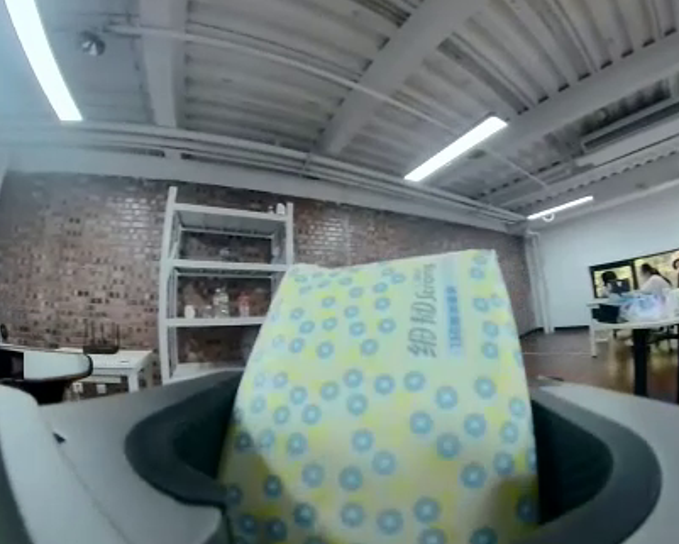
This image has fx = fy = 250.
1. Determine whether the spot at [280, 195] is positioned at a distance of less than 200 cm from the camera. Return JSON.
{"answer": false}
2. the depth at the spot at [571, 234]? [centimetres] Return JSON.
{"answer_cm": 397.2}
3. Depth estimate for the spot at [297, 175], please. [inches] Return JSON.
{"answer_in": 112.1}
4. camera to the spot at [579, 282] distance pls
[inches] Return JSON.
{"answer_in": 152.8}
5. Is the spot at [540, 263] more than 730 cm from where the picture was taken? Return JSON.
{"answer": false}
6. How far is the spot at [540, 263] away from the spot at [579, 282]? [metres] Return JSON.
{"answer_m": 0.936}
